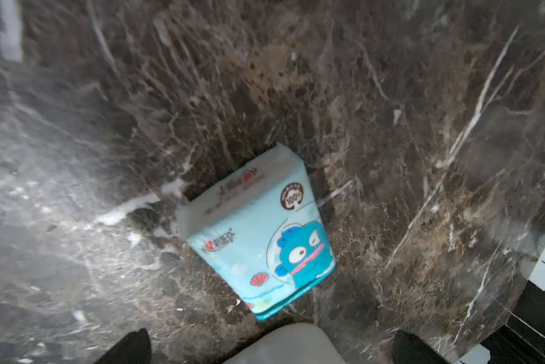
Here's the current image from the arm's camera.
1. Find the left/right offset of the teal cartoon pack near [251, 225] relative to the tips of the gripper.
Left 10 millimetres.
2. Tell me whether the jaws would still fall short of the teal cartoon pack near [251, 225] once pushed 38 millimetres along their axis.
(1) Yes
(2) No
(2) No
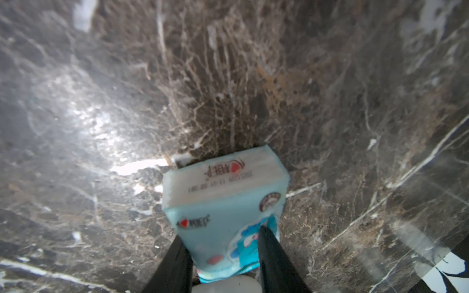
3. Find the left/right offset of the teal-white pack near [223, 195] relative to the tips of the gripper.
Left 3 millimetres.
